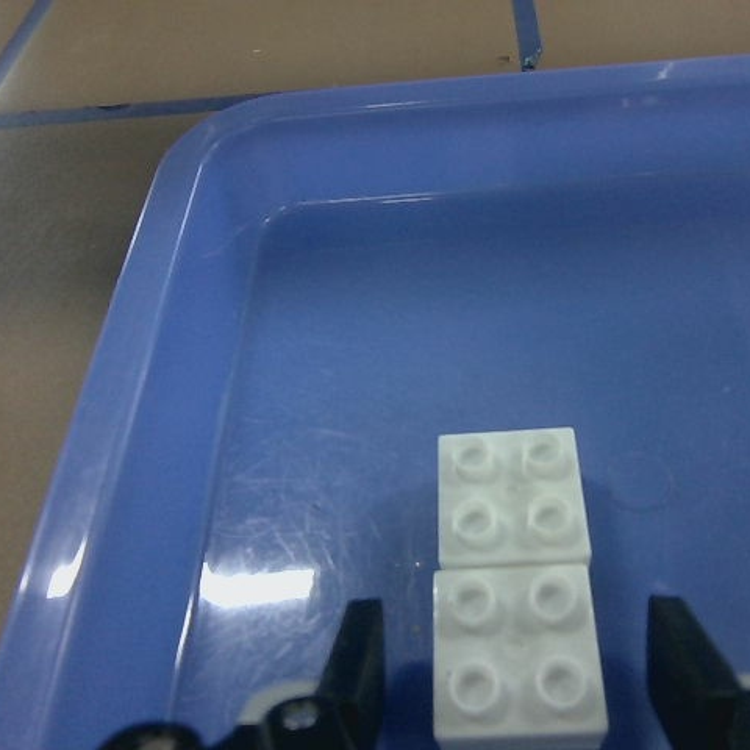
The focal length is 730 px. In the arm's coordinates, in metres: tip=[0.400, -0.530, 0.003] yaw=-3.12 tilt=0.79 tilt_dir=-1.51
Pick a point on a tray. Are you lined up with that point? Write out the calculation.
Tray: pixel (685, 261)
Spot straight below the gripper: (514, 636)
Gap right in the image ≈ 0.060 m
Gap up in the image ≈ 0.112 m
Image right, in the arm's axes = (cos(yaw), sin(yaw)) = (cos(-3.12), sin(-3.12)) = (-1.000, -0.022)
Image up, in the arm's axes = (-sin(yaw), cos(yaw)) = (0.022, -1.000)
Move = gap right × image right + gap up × image up = 0.060 × (-1.000, -0.022) + 0.112 × (0.022, -1.000) = (-0.058, -0.113) m
Target = tip + move = (0.400, -0.530) + (-0.058, -0.113) = (0.342, -0.643) m
Distance to move = √((-0.058)² + (-0.113)²) = 0.127 m
Lined up (within 0.02 m)? 0.127 ≥ 0.02, so no
